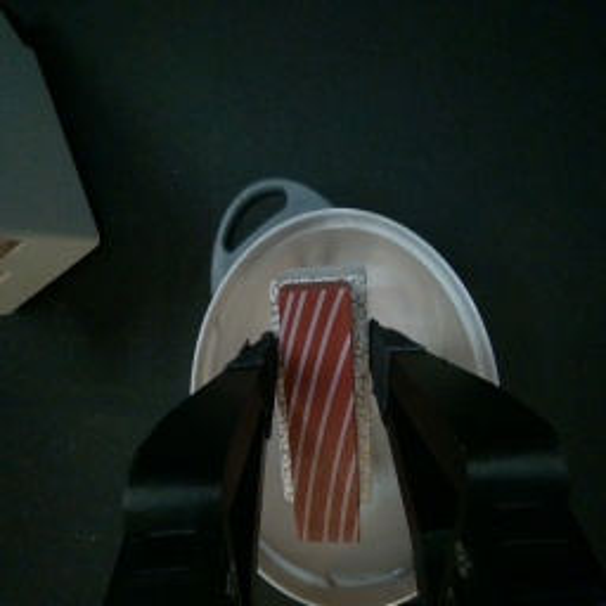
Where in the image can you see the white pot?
[436, 297]

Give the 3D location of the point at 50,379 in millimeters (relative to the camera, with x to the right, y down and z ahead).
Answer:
(-164, 38, 238)

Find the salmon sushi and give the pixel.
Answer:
(323,403)

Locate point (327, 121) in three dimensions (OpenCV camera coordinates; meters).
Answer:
(0.013, -0.075, 0.207)

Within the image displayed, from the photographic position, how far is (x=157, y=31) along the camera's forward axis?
0.22 meters

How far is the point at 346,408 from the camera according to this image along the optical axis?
13.2 cm

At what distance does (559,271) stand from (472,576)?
0.16 metres

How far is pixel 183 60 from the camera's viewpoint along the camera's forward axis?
0.22m

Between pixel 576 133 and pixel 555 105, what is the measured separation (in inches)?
0.60

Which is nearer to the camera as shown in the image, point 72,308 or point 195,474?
point 195,474

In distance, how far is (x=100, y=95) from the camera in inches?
9.02

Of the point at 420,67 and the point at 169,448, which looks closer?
the point at 169,448

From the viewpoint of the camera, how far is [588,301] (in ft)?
0.62

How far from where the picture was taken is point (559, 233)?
191mm

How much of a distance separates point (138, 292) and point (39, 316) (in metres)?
0.07

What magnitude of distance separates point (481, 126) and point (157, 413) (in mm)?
221

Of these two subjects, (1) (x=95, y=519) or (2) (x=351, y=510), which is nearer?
(2) (x=351, y=510)

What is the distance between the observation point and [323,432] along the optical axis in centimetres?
13.4

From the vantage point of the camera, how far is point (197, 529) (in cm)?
7.1
